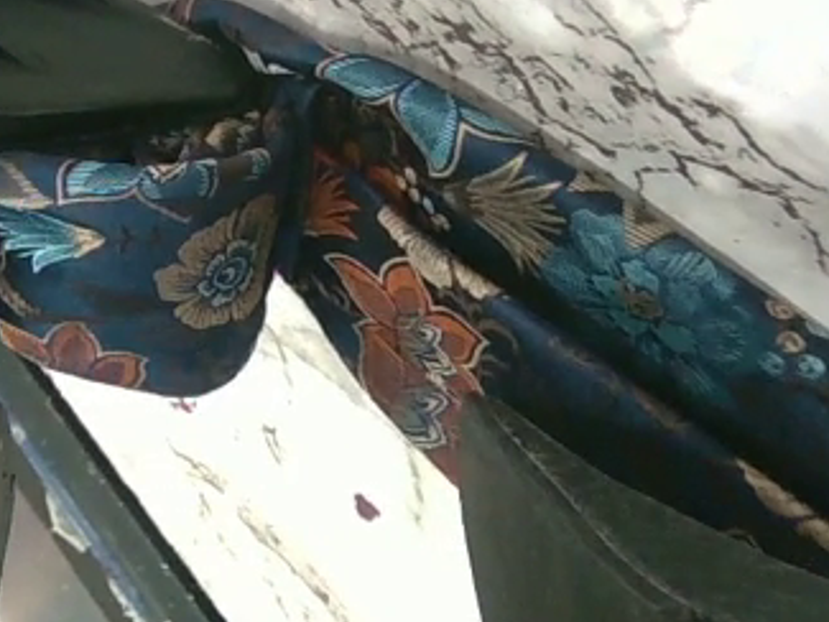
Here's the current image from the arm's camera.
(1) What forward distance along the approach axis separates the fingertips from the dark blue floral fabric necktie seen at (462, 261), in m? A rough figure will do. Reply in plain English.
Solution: 0.02 meters.
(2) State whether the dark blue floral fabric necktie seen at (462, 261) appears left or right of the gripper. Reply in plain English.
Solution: Right for the dark blue floral fabric necktie seen at (462, 261).
